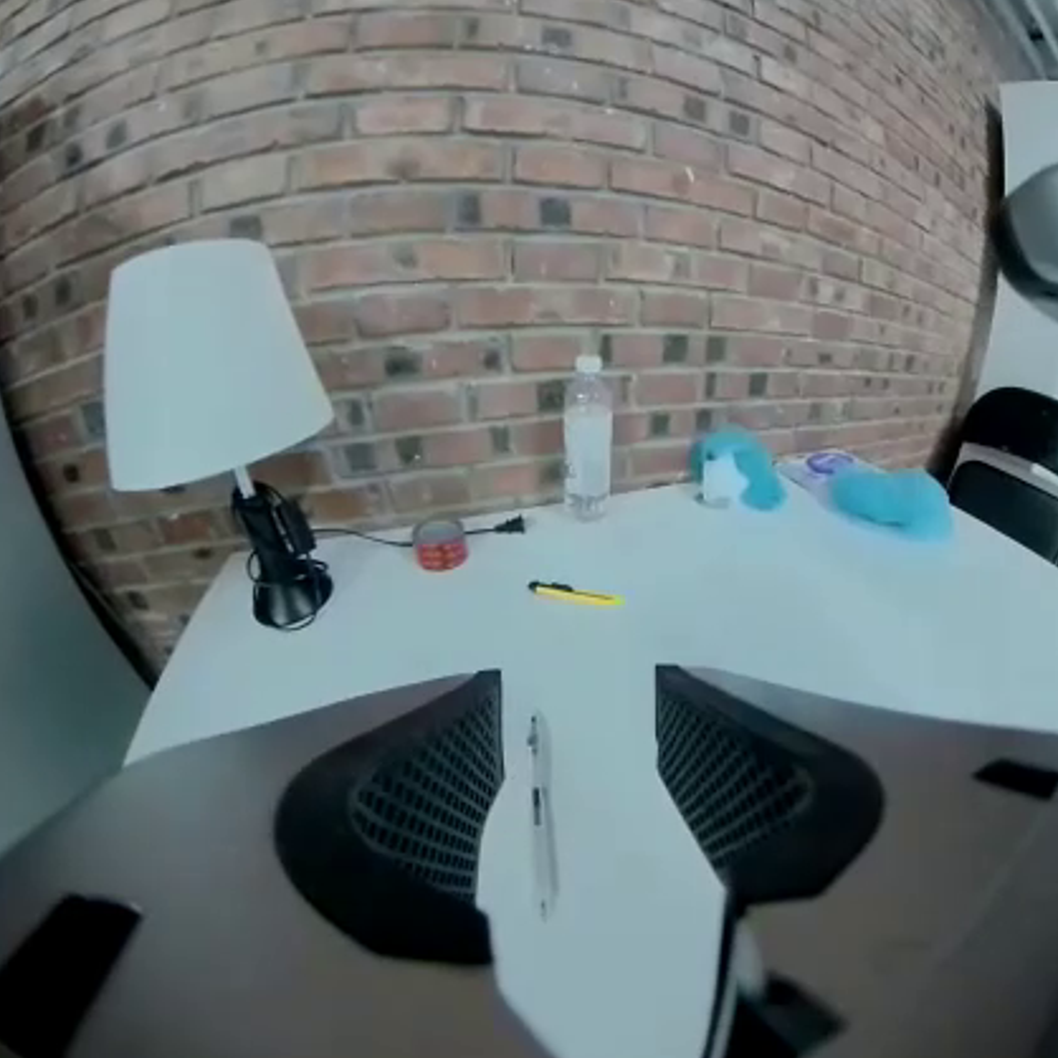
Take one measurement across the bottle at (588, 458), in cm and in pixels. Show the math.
True size ≈ 21.9 cm
Edge pixels: (588, 355), (588, 520)
Size in the image = 520 - 355 = 165 px
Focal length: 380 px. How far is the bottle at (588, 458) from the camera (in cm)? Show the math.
Distance from the camera = focal length × true size / size in the image = 380 × 21.9 / 165 = 50.4 cm
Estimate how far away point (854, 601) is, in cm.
37.5
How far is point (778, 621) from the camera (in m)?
0.36
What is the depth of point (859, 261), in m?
0.59
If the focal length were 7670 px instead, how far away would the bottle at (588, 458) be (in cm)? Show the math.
Distance from the camera = focal length × true size / size in the image = 7670 × 21.9 / 165 = 1018.0 cm
